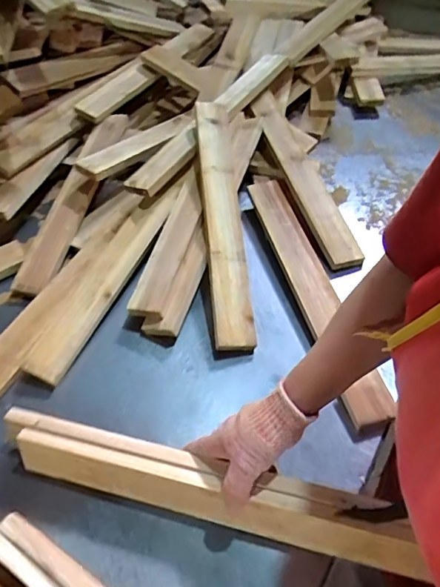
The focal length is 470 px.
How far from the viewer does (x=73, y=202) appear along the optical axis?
3.057 feet

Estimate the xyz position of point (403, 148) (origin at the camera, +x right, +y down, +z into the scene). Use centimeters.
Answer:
(43.1, -34.0, 109.3)

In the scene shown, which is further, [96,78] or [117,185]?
[96,78]

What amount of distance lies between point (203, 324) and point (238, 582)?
37.0cm

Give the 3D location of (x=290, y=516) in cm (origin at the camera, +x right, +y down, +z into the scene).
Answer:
(7.7, 24.4, 50.9)

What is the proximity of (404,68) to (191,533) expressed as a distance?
1308mm

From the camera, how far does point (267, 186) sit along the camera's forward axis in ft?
3.074

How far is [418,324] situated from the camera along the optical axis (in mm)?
314

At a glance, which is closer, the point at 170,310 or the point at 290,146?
the point at 170,310

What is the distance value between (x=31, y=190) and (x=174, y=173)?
31.5cm

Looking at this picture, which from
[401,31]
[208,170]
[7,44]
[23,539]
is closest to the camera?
[23,539]

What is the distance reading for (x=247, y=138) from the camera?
3.112ft

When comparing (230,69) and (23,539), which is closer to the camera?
(23,539)

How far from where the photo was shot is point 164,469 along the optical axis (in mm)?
543

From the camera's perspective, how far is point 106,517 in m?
0.574

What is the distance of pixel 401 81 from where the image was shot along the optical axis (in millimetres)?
1278

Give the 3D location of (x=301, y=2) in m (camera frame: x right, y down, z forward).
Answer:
(0.222, -0.795, 1.273)

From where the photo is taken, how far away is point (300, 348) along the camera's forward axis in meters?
0.706

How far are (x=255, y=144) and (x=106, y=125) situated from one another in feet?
1.137

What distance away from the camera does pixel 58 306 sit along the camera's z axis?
75.8cm

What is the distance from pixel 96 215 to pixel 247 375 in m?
0.467

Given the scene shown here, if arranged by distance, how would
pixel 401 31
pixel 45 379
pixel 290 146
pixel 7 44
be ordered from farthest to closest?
pixel 401 31 > pixel 7 44 > pixel 290 146 > pixel 45 379

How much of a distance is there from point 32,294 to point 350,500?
0.607 meters
